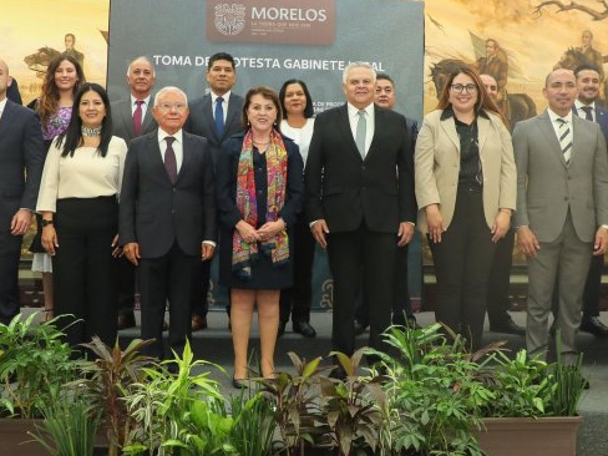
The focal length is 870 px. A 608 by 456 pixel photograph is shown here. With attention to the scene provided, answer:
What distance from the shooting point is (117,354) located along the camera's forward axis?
9.69 feet

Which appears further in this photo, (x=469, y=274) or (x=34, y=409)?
(x=469, y=274)

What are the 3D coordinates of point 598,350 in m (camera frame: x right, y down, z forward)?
(1.64, 0.68, 4.97)

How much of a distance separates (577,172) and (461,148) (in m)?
0.60

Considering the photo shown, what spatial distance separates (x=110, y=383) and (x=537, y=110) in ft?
18.7

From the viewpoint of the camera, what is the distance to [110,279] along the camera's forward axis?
3.98 meters

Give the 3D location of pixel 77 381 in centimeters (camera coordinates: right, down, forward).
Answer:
(-76, 52, 293)

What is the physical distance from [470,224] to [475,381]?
3.72 feet

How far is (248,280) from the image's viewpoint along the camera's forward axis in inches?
153

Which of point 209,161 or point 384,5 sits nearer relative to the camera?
point 209,161

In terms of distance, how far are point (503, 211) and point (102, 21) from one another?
14.4ft

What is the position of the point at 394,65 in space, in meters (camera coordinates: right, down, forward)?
(0.55, -0.99, 5.32)

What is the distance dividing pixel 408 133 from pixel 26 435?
2.17 metres

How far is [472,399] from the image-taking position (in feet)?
9.94

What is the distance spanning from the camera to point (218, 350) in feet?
14.9

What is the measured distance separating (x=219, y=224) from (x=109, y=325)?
0.68 meters

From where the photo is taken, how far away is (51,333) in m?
3.32

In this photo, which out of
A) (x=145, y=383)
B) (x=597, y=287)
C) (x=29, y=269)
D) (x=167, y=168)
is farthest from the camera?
(x=29, y=269)

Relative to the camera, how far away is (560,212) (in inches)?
168

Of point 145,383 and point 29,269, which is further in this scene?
point 29,269

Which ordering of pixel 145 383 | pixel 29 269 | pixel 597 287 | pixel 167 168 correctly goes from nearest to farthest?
pixel 145 383 < pixel 167 168 < pixel 597 287 < pixel 29 269

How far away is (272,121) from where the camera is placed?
156 inches

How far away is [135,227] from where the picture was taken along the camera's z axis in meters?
3.93
